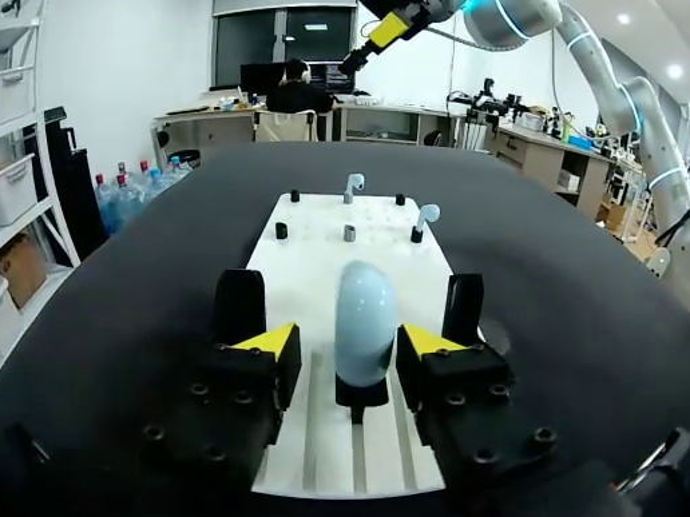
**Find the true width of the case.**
2.2 cm, roughly.

